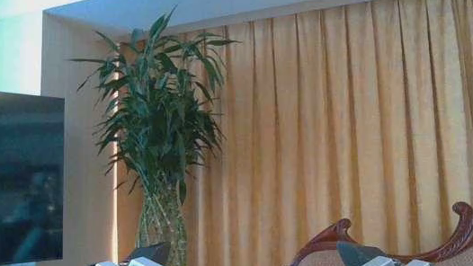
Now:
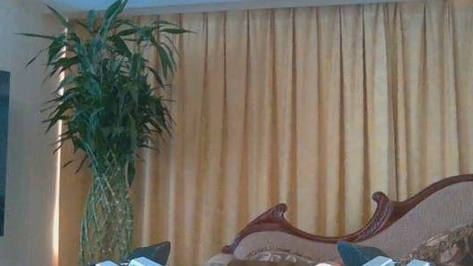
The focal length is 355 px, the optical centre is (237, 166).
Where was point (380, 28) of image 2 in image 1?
[448, 15]
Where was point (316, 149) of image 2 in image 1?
[381, 156]
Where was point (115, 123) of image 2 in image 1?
[163, 141]
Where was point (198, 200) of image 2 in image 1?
[253, 217]
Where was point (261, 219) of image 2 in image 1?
[322, 237]
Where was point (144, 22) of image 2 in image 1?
[190, 38]
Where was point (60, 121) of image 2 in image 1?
[112, 143]
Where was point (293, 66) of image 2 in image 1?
[349, 67]
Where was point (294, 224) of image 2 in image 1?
[360, 241]
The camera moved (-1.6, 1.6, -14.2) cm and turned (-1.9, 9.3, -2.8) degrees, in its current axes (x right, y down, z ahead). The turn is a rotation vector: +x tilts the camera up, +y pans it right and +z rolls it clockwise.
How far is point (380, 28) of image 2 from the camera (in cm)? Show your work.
In image 1: (448, 15)
Lens distortion: small
Without the rotation = (448, 15) rotated by (1.9, -9.3, 2.8) degrees = (385, 22)
Disparity in y = 22 - 28 = -6 px, too small to triangulate
Estimated depth ~ 254.3 cm
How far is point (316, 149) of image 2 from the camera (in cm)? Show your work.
In image 1: (381, 156)
Lens distortion: small
Without the rotation = (381, 156) rotated by (1.9, -9.3, 2.8) degrees = (318, 150)
Disparity in x = 318 - 316 = 2 px, too small to triangulate
Estimated depth ~ 258.0 cm
